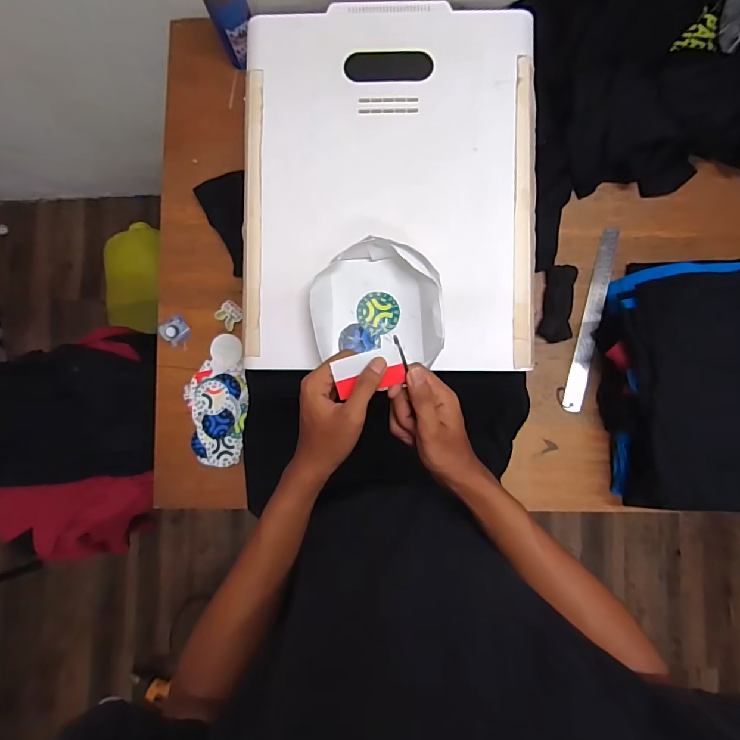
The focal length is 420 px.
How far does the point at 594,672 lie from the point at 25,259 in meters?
2.080

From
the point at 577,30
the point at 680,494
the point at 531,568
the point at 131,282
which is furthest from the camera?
the point at 131,282

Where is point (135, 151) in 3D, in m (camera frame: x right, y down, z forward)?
(-0.907, -0.847, 1.640)

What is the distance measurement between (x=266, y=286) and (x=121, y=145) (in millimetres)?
1513

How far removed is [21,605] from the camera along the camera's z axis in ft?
4.760

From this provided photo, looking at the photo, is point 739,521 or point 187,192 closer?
point 187,192

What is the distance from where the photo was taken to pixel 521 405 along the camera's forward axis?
686mm

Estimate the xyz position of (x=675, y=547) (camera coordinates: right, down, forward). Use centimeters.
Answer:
(105.5, 61.1, 146.3)

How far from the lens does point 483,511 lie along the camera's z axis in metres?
0.424

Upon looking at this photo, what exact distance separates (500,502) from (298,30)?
674 mm

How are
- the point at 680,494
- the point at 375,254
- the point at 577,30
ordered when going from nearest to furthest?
1. the point at 375,254
2. the point at 680,494
3. the point at 577,30

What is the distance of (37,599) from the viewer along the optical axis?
1.464 metres

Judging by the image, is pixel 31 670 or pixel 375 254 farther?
pixel 31 670

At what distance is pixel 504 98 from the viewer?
0.579 m

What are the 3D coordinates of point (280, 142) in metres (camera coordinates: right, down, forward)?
(-0.125, -0.317, 0.591)

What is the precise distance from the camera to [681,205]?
2.410ft

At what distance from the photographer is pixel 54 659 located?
1552 mm

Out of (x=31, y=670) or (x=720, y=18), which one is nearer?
(x=720, y=18)

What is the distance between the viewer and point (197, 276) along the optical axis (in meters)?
0.737

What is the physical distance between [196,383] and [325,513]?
39.1 cm

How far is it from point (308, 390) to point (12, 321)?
1.733 meters

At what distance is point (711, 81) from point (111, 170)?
72.13 inches

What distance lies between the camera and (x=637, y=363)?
617 mm
